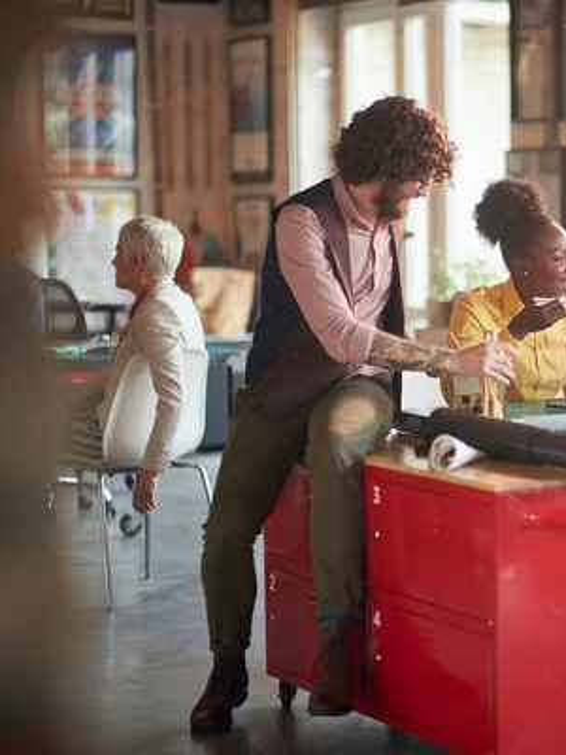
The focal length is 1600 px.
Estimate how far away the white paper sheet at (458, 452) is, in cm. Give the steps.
Endpoints: (427, 454), (482, 454)
Actual span ≈ 11.0 cm
Apparent span = 482 − 427 = 55 px
Distance = focal length × actual span ÷ apparent span = 1600 × 11.0 ÷ 55 = 320.0 cm
